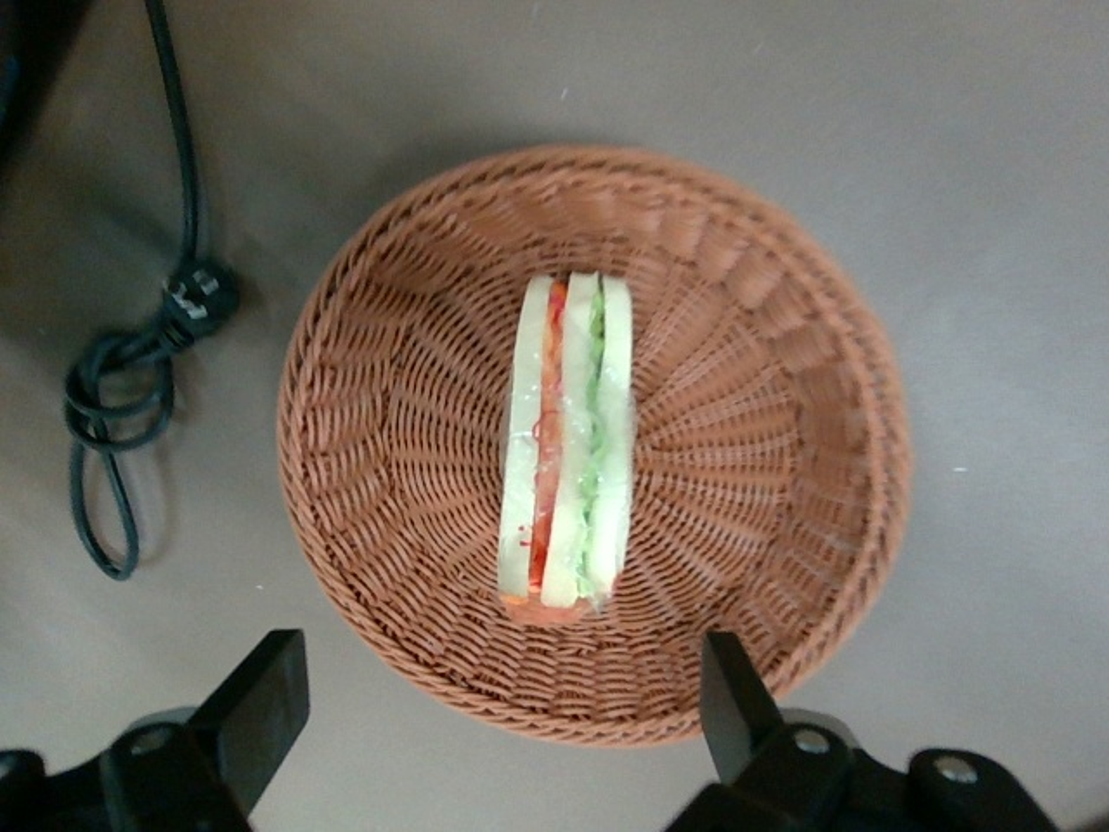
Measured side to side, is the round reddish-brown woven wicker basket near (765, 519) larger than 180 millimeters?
yes
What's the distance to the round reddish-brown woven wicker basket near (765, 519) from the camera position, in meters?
0.343 meters
